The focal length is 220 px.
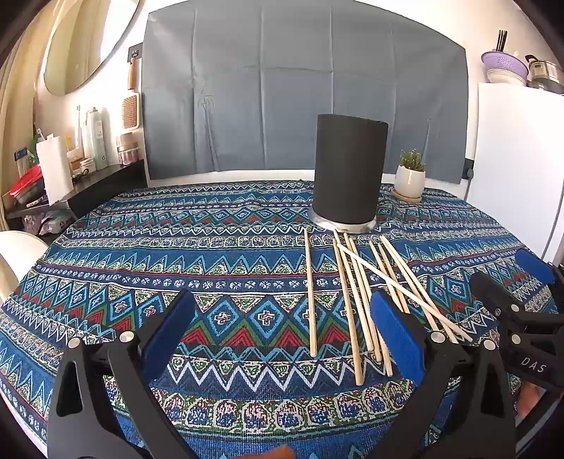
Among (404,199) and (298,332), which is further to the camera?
(404,199)

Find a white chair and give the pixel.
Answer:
(14, 258)

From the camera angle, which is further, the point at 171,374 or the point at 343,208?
the point at 343,208

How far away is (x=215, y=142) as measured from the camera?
1.886 ft

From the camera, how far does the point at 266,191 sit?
1.524 ft

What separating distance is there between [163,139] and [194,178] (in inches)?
6.41

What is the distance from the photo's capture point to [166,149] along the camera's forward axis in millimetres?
571

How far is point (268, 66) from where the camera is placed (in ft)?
1.566

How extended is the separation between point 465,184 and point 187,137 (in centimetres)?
106.6

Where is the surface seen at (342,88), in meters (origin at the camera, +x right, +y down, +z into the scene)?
(0.174, -0.407, 0.511)

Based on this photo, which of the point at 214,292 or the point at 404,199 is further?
the point at 404,199

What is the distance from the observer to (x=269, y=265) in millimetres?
236

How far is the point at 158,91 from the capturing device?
48.0 centimetres

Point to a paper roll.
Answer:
[53, 170]

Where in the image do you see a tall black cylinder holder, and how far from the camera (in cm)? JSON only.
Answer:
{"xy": [349, 173], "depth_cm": 27.4}

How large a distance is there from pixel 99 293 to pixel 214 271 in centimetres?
14.2

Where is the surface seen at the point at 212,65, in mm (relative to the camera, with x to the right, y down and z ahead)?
(-195, -465, 462)

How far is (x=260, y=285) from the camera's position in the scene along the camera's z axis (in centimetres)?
20.6

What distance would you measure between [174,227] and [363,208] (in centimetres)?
28.6

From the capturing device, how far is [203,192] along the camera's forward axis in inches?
18.09
